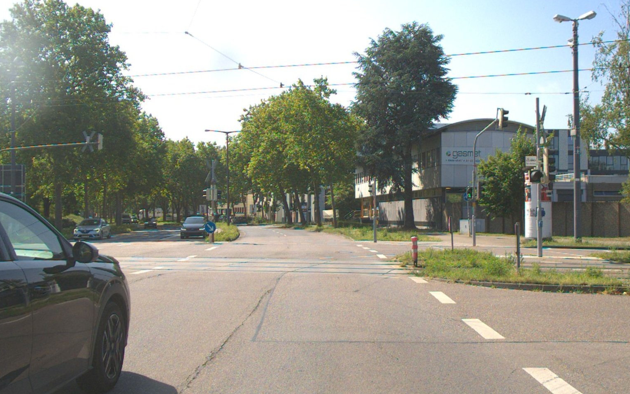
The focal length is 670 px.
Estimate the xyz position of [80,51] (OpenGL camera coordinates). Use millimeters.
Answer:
(-18463, 10876, -53579)

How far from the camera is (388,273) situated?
55.2ft

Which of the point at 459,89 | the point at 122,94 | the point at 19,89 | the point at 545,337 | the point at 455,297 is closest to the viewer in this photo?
the point at 545,337

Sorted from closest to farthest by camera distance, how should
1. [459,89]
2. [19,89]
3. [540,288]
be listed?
[540,288], [19,89], [459,89]

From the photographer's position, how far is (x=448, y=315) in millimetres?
9776

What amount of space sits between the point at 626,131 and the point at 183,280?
32873mm

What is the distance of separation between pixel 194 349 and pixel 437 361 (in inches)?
105

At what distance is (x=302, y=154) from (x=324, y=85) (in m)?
6.32

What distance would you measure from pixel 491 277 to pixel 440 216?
48.5 metres

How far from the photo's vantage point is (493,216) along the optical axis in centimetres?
5332

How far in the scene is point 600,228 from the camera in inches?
1763

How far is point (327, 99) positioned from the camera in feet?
191

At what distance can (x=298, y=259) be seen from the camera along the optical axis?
75.5 feet

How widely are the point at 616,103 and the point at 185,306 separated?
37.1 meters

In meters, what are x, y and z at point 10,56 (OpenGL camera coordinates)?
(-22.34, 9.88, -50.32)

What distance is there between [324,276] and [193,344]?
8.12 m

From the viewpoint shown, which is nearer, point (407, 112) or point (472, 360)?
point (472, 360)

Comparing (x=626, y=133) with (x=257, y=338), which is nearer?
(x=257, y=338)

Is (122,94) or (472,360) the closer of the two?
(472,360)

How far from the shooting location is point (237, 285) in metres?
13.9

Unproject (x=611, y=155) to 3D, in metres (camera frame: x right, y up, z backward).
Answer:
(18.38, 2.47, -40.57)

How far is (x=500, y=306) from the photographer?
10507mm

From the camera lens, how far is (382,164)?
189 ft
